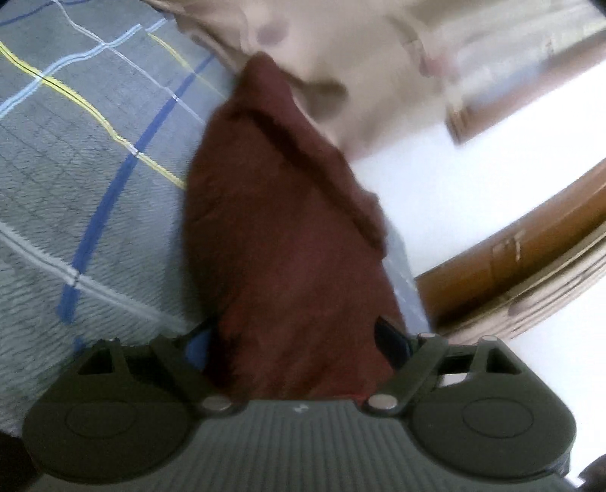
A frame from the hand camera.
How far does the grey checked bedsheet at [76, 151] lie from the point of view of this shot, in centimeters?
11.5cm

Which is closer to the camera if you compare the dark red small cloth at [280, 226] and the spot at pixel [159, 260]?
the spot at pixel [159, 260]

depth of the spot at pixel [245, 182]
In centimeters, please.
22.9cm

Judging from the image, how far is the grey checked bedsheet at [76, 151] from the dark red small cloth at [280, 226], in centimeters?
17.4cm

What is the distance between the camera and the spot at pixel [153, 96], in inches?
7.7in

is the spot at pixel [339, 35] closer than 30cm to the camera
nope

